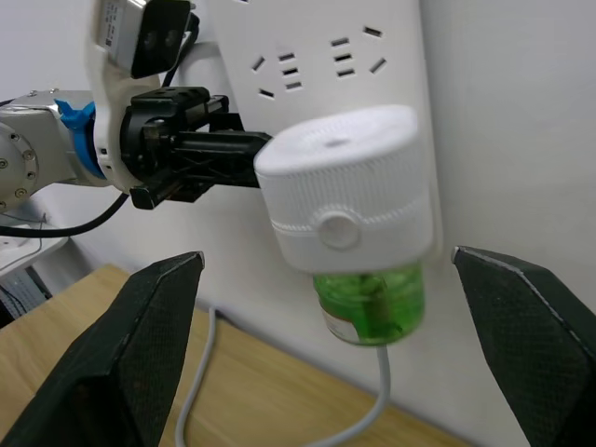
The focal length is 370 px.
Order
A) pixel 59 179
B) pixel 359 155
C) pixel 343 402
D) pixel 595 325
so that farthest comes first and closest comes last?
pixel 343 402 → pixel 59 179 → pixel 359 155 → pixel 595 325

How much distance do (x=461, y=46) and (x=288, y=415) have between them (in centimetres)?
32.4

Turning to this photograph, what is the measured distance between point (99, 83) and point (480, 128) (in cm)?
19.5

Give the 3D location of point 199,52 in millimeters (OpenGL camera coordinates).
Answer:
(-73, 126, -267)

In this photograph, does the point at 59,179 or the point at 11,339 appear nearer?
the point at 59,179

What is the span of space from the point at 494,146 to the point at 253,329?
35.1cm

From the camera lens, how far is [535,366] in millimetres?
69

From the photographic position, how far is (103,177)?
22.3 centimetres

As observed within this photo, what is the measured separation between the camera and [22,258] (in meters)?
0.79

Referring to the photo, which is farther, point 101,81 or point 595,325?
point 101,81

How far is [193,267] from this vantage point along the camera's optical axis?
0.313ft

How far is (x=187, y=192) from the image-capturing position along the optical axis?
0.695 feet

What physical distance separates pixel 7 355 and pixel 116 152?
473mm

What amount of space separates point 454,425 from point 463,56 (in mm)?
288

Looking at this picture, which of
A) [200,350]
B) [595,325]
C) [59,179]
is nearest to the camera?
[595,325]

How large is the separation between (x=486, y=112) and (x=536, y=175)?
0.04m

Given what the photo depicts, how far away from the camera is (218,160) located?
0.615 feet

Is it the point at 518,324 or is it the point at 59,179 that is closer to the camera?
the point at 518,324

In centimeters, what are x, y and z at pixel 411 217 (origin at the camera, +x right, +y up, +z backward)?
(3.7, 0.2, -11.8)

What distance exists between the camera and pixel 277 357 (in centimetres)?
40.0

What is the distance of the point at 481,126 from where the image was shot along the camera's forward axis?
175mm

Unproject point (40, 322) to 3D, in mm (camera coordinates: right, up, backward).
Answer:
(-390, -150, -544)

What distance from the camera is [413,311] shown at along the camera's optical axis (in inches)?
6.02
